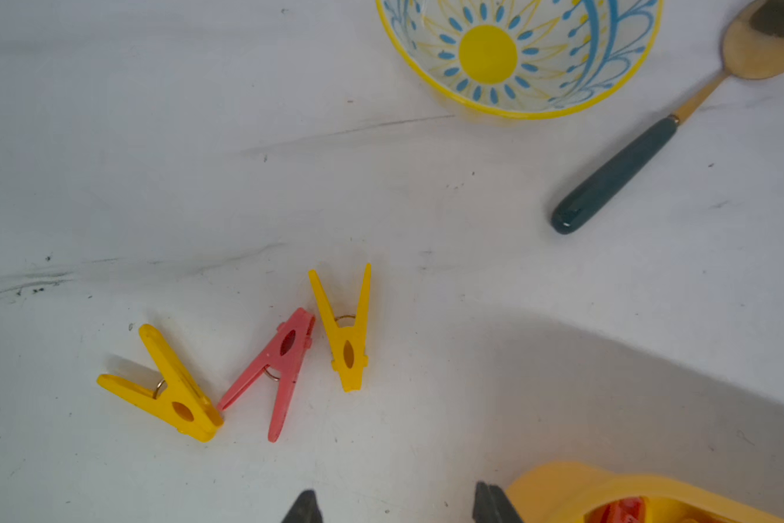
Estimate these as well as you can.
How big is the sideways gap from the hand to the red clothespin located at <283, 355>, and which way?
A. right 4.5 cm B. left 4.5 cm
B.
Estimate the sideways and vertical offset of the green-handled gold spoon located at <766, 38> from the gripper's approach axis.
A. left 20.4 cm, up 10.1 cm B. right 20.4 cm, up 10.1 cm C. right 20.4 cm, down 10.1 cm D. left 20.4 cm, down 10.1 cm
B.
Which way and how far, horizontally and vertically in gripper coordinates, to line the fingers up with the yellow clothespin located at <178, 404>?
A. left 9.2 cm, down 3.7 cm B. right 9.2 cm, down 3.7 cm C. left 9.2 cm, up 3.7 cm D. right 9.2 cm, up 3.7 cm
A.
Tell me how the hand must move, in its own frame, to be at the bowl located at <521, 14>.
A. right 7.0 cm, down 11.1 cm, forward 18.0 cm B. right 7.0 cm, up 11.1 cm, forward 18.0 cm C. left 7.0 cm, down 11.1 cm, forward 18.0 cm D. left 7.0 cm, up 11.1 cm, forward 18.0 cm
B.
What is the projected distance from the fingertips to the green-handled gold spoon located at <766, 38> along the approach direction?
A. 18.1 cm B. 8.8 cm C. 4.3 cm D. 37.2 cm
A.
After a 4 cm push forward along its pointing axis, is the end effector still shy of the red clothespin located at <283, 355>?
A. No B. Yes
B.
